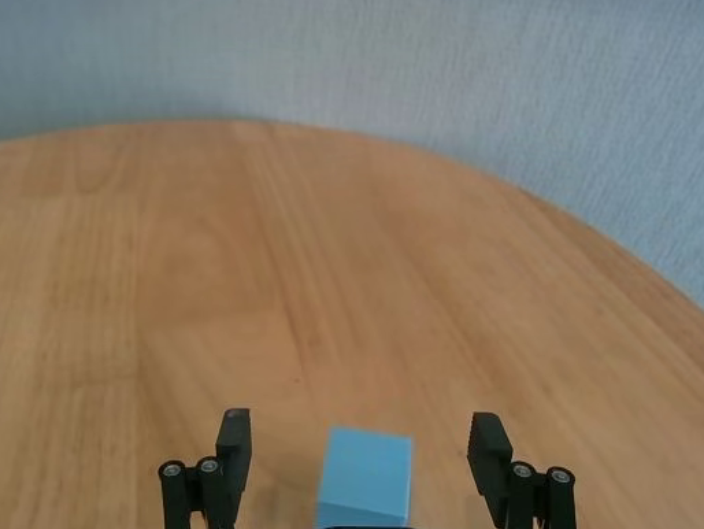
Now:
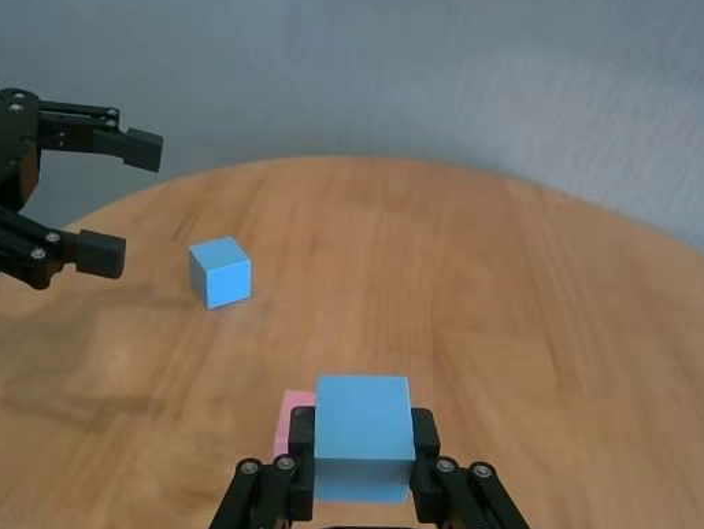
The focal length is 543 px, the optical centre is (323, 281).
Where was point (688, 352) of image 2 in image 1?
[440, 271]
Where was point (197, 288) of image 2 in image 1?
out of view
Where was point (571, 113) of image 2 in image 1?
[275, 30]
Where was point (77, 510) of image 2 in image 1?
out of view
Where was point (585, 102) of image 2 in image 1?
[285, 14]
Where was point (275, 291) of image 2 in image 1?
out of view
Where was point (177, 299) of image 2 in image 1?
out of view
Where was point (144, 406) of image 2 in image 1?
out of view
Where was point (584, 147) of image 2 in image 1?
[300, 67]
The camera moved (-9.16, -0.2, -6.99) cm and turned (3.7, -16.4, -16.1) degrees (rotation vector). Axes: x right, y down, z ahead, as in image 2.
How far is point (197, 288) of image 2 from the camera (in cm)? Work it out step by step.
Same point in image 1: out of view, so can't triangulate
Estimated depth: about 35.0 cm
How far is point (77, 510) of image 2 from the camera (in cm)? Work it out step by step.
Same point in image 1: out of view, so can't triangulate
Estimated depth: about 23.5 cm
